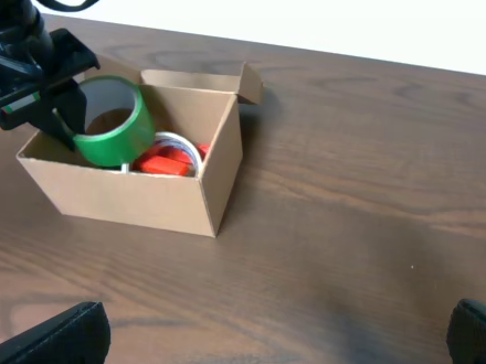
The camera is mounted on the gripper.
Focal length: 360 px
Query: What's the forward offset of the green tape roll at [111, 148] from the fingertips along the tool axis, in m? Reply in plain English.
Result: Along the gripper's pointing direction, the green tape roll at [111, 148] lies ahead of the fingertips by 0.275 m.
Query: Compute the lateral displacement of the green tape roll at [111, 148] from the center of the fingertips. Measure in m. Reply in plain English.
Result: To line the gripper up with the green tape roll at [111, 148], it needs to move 0.168 m to the left.
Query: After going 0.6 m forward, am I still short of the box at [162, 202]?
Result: No.
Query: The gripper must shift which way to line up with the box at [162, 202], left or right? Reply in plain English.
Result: To reach the box at [162, 202], the hand has to go left.
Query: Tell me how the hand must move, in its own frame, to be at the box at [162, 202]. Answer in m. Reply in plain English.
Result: The TCP reaches the box at [162, 202] after a tool-frame translation of 0.116 m to the left, 0.084 m down and 0.254 m forward.
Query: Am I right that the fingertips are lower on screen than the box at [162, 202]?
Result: Yes.
